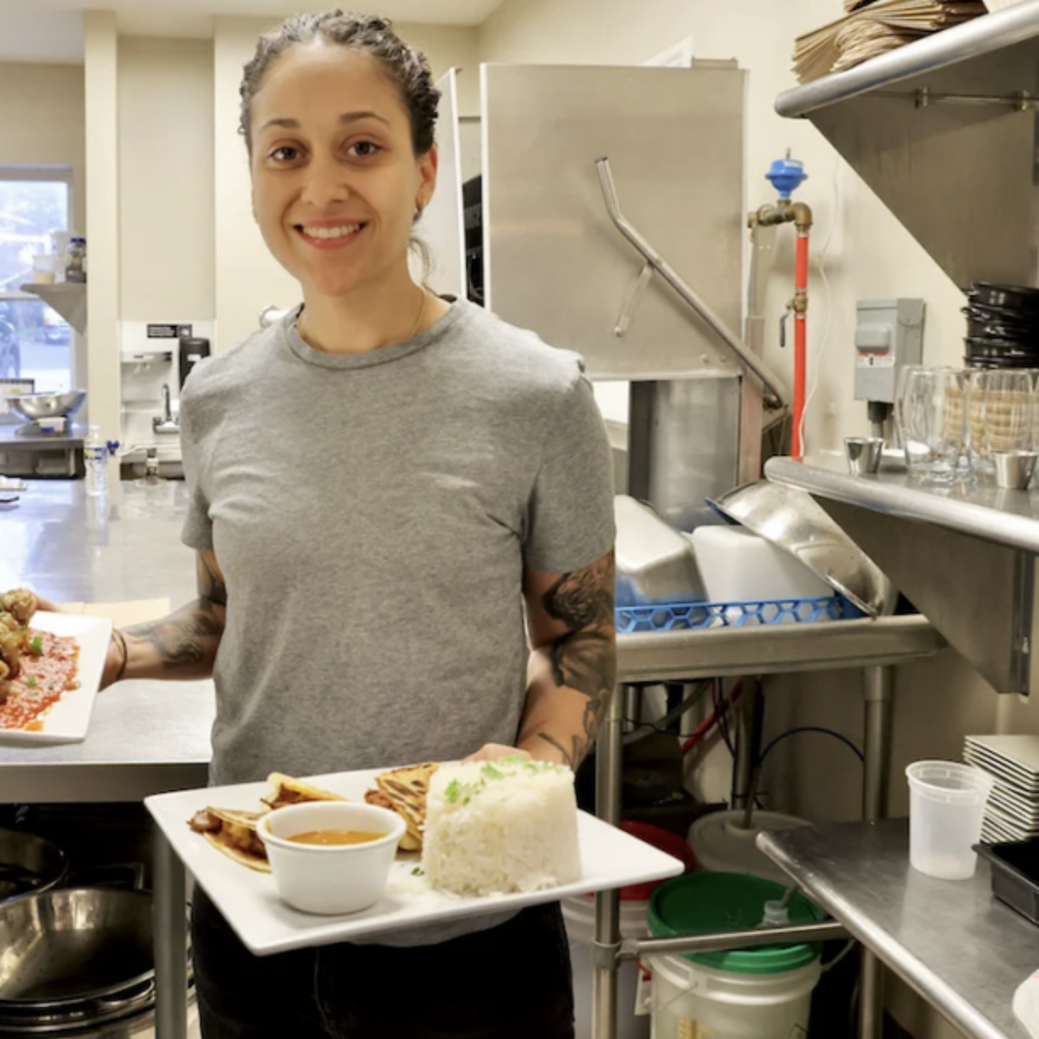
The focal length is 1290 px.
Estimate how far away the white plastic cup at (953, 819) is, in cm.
180.5
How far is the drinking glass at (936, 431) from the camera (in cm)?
177.9
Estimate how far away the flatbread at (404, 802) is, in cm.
121.9
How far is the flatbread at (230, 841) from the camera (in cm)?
120.6
